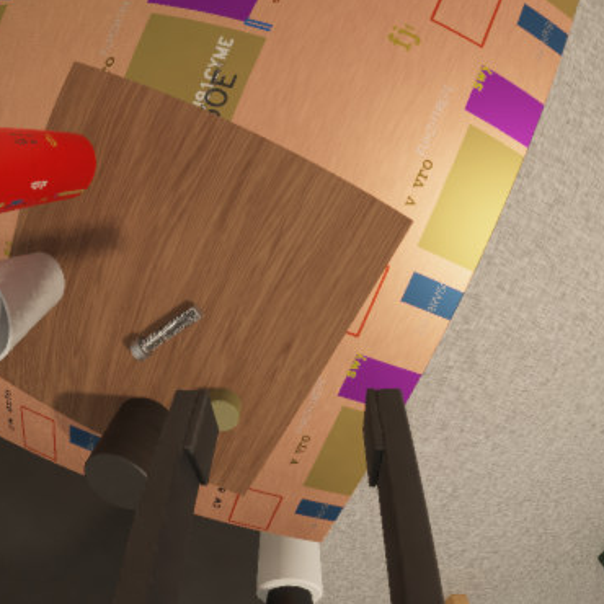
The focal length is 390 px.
Query: gripper to the bolt: go left or go right?
Result: left
Query: lateral delta fingertips to the cylinder at (226, 408)
Use inches.
Result: left: 2.7 inches
Query: Is the cup on the left or right of the gripper as seen in the photo?
Result: left
Query: Sideways move to line up with point (475, 2), please. Use inches.
Result: right: 5.3 inches
Query: how far till the fingertips are even with the cylinder at (126, 453)
Use inches.
Result: 3.1 inches
Query: With 2 inches more along my pointing direction, would I still be short of the cup?
Result: yes
Query: Along the approach direction, how far is the bolt past the fingertips? Use inches.
Result: 6.1 inches
Query: Based on this wrist cam shot, is the can at (5, 170) left of where the TCP is now?
Result: yes
